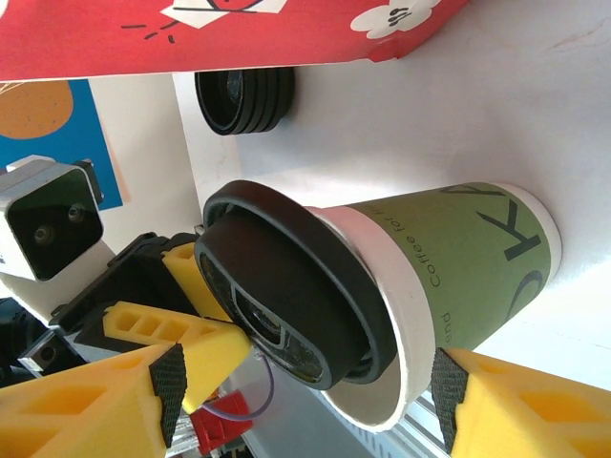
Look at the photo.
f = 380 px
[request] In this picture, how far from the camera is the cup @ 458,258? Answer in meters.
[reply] That's 0.13 m.
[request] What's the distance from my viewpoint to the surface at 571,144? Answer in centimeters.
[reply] Looks like 15 cm.
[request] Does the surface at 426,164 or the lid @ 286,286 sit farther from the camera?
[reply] The surface at 426,164 lies farther out.
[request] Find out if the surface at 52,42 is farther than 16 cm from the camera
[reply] no
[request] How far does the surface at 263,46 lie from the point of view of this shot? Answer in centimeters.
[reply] Around 14 cm.
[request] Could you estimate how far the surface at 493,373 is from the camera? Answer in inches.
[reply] Around 3 in.
